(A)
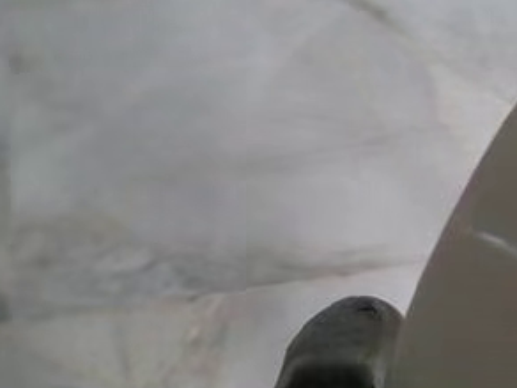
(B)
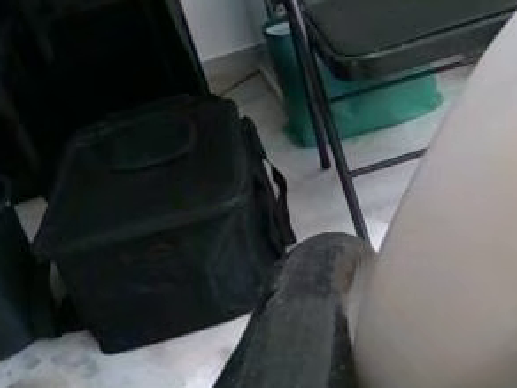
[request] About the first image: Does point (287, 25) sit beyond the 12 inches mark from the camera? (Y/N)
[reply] Y
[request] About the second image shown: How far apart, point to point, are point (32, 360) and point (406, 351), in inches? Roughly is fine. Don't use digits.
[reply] fifty-five inches
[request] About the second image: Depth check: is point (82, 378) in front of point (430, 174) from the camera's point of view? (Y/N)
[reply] N
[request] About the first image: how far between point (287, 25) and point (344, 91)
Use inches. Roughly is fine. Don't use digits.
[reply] three inches
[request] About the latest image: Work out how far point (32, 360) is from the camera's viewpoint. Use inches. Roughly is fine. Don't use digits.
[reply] fifty-three inches
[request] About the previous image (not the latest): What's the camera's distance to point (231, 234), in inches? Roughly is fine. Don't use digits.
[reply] twenty-seven inches
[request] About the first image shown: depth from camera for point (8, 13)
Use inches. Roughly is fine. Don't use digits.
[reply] thirty-two inches
